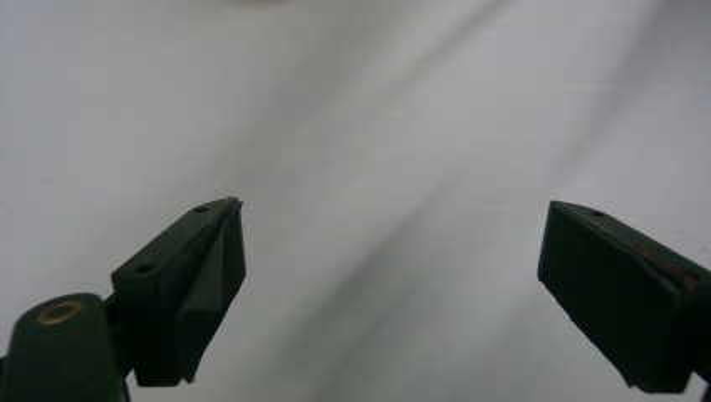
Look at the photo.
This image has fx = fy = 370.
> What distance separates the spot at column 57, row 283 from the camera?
Approximately 150 mm
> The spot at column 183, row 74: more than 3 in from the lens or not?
Yes
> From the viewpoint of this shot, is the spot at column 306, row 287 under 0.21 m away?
Yes
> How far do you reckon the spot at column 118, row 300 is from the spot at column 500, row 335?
Approximately 138 mm
